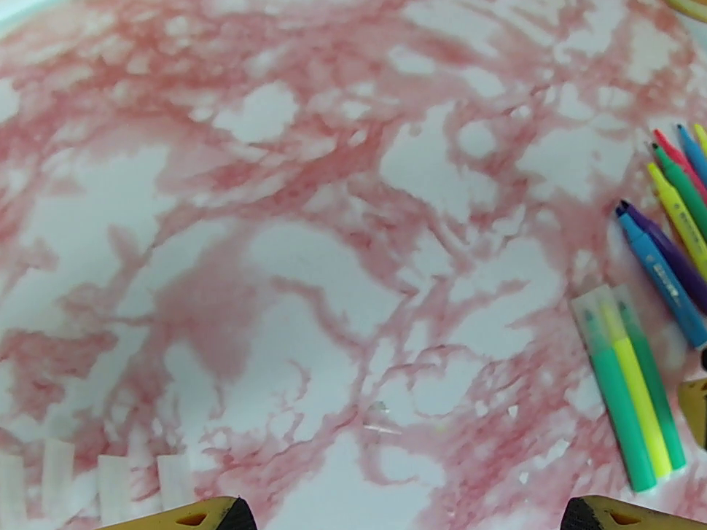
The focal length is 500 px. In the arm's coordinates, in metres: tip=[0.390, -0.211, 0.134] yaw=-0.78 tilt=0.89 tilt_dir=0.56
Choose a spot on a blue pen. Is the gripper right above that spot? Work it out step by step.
Blue pen: at (695, 154)
Spot straight below the gripper: (302, 487)
Offset right in the image: about 0.328 m
Offset up in the image: about 0.254 m
Image right, in the arm's axes = (cos(yaw), sin(yaw)) = (cos(-0.78), sin(-0.78)) = (0.711, -0.703)
Image up, in the arm's axes = (-sin(yaw), cos(yaw)) = (0.703, 0.711)
Move = offset right * image right + offset up * image up = 0.328 * (0.711, -0.703) + 0.254 * (0.703, 0.711) = (0.412, -0.050) m
New position = tip + move = (0.390, -0.211) + (0.412, -0.050) = (0.802, -0.261) m
Length of the move = sqrt(0.412^2 + (-0.050)^2) = 0.415 m
Lined up (within 0.02 m)? 0.415 >= 0.02, so no
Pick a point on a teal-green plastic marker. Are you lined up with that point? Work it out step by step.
Teal-green plastic marker: at (672, 172)
Spot straight below the gripper: (302, 487)
Offset right in the image: about 0.281 m
Offset up in the image: about 0.222 m
Image right, in the arm's axes = (cos(yaw), sin(yaw)) = (cos(-0.78), sin(-0.78)) = (0.711, -0.703)
Image up, in the arm's axes = (-sin(yaw), cos(yaw)) = (0.703, 0.711)
Move = offset right * image right + offset up * image up = 0.281 * (0.711, -0.703) + 0.222 * (0.703, 0.711) = (0.356, -0.040) m
New position = tip + move = (0.390, -0.211) + (0.356, -0.040) = (0.746, -0.251) m
Length of the move = sqrt(0.356^2 + (-0.040)^2) = 0.358 m
Lined up (within 0.02 m)? 0.358 >= 0.02, so no
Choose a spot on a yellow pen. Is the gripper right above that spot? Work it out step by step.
Yellow pen: at (701, 257)
Spot straight below the gripper: (302, 487)
Offset right in the image: about 0.290 m
Offset up in the image: about 0.146 m
Image right, in the arm's axes = (cos(yaw), sin(yaw)) = (cos(-0.78), sin(-0.78)) = (0.711, -0.703)
Image up, in the arm's axes = (-sin(yaw), cos(yaw)) = (0.703, 0.711)
Move = offset right * image right + offset up * image up = 0.290 * (0.711, -0.703) + 0.146 * (0.703, 0.711) = (0.309, -0.100) m
New position = tip + move = (0.390, -0.211) + (0.309, -0.100) = (0.699, -0.311) m
Length of the move = sqrt(0.309^2 + (-0.100)^2) = 0.325 m
Lined up (within 0.02 m)? 0.325 >= 0.02, so no
